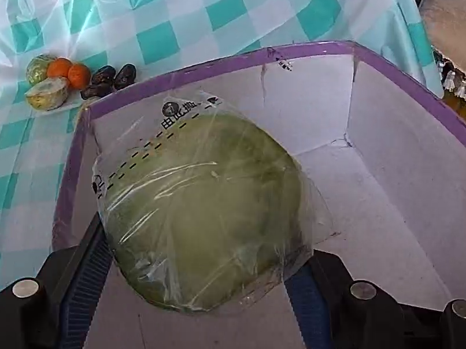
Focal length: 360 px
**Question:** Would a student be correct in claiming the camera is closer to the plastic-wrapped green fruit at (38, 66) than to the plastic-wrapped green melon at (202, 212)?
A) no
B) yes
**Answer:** A

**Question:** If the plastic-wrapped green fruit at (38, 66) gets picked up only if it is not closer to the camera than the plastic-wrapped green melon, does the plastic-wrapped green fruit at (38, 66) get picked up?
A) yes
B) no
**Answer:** A

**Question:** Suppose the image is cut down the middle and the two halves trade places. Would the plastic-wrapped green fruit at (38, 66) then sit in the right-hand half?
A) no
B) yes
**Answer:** B

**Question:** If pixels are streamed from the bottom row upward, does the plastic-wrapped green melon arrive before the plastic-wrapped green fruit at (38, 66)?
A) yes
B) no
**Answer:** A

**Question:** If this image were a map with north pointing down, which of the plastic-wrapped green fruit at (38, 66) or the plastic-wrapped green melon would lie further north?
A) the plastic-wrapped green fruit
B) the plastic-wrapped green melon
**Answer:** B

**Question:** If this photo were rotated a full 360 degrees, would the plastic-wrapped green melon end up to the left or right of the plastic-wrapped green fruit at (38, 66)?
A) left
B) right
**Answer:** B

